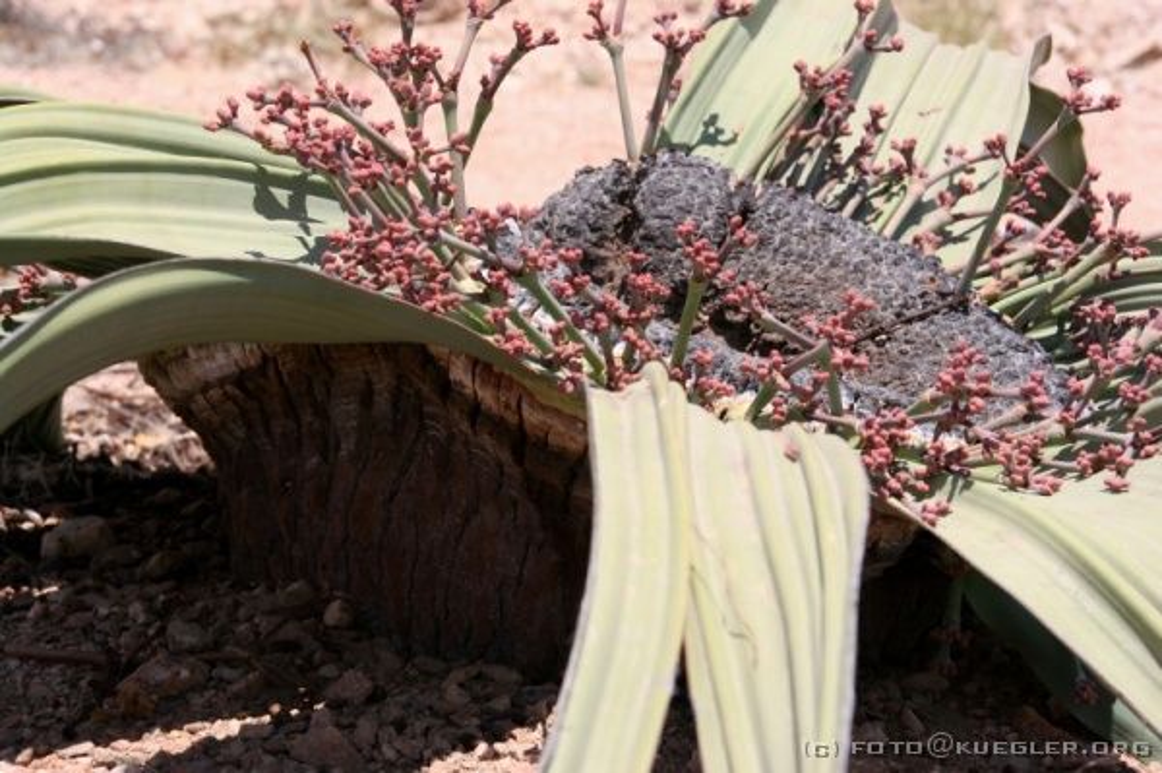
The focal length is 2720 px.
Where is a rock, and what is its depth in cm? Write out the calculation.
Pixel: (167, 675)
Edges: (119, 684), (208, 671)
Size in the image = √((208 − 119)² + (684 − 671)²) = 90 px
True size ≈ 5.1 cm
Distance = focal length × true size / size in the image = 2720 × 5.1 / 90 = 154.1 cm
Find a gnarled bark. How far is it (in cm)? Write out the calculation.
Pixel: (409, 491)
Edges: (142, 369), (874, 572)
Size in the image = √((874 − 142)² + (572 − 369)²) = 760 px
True size ≈ 43.8 cm
Distance = focal length × true size / size in the image = 2720 × 43.8 / 760 = 156.8 cm
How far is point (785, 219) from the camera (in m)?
1.634
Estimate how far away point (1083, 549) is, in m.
1.334
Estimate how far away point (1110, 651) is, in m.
1.298
